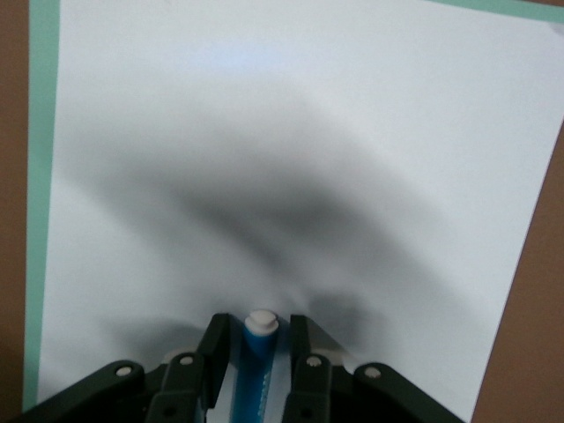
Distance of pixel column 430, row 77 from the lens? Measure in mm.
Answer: Roughly 140 millimeters from the viewpoint.
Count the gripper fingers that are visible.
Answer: There are two gripper fingers visible.
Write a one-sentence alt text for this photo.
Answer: A black robotic gripper holds a blue marker with a whitish end over a blank sheet of white paper.
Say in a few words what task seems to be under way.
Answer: Drawing or writing on paper, perhaps.
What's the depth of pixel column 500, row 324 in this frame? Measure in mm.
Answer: Pixel column 500, row 324 sits about 160 millimeters away.
